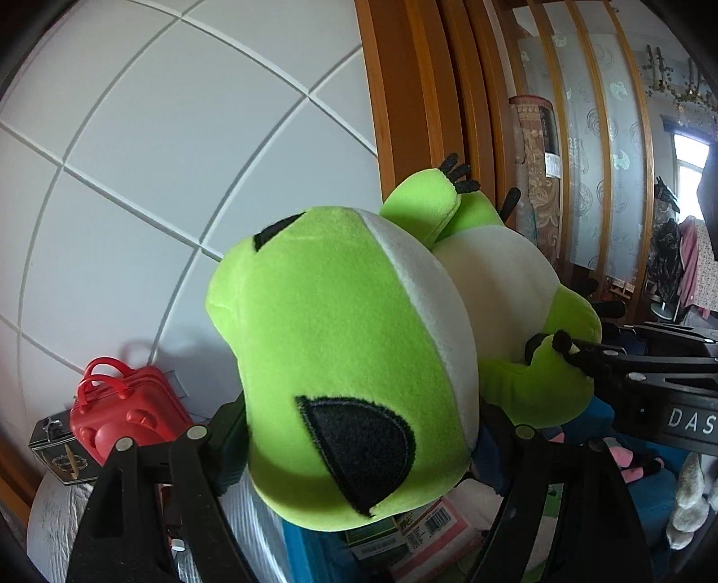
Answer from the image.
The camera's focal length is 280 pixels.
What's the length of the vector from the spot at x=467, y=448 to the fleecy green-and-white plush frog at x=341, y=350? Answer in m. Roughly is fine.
0.06
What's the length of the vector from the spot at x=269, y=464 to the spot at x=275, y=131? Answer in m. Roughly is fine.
0.62
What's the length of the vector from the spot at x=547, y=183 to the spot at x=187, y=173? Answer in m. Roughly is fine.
1.15
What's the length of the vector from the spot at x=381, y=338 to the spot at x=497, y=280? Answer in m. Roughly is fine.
0.09
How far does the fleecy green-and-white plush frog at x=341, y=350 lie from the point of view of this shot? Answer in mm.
76
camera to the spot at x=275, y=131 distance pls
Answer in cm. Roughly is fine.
50
